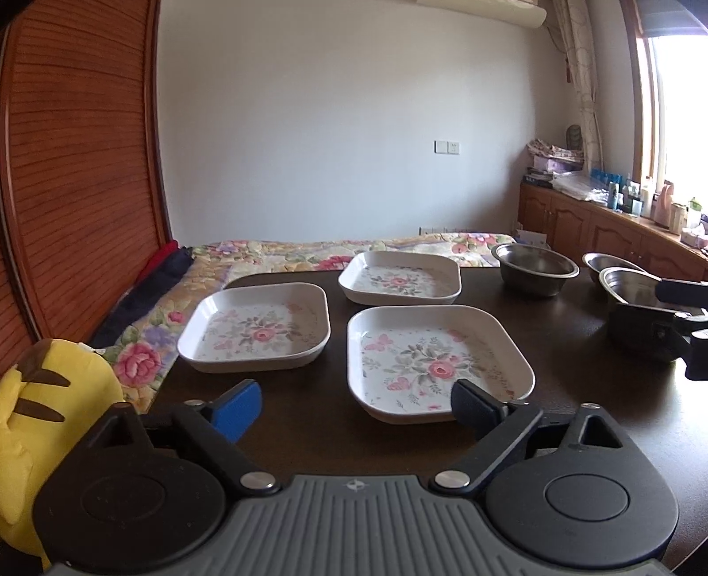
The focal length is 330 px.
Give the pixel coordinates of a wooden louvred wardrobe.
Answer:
(79, 155)

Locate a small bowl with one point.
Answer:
[610, 262]

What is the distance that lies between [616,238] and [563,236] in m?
0.439

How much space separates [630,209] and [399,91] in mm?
1495

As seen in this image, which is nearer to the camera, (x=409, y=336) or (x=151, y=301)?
(x=409, y=336)

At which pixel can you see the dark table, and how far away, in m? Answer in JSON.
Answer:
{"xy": [575, 354], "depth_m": 0.278}

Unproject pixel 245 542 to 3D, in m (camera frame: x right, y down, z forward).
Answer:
(-0.019, 0.038, 0.043)

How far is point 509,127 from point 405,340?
7.135 ft

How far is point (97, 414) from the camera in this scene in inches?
15.09

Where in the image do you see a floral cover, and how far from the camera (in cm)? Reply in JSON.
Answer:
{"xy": [283, 252], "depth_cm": 128.2}

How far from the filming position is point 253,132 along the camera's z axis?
5.708 feet

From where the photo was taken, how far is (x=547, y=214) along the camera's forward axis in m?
1.766

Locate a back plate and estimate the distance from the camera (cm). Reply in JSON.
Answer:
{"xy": [400, 278], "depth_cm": 43.0}

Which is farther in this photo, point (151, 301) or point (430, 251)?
point (430, 251)

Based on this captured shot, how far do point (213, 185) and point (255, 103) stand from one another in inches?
23.24

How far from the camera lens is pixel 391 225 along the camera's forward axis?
2102 millimetres

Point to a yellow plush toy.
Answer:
(53, 398)

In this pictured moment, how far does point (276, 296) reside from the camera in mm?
378

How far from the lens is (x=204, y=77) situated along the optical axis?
4.948ft

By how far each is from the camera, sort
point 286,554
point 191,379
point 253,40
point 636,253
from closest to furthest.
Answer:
point 286,554
point 191,379
point 636,253
point 253,40

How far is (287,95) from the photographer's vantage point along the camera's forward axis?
1.655 metres

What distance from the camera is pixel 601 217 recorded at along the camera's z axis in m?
1.295

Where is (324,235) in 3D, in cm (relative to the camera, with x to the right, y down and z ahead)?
(-24.1, -48.2, 210.1)
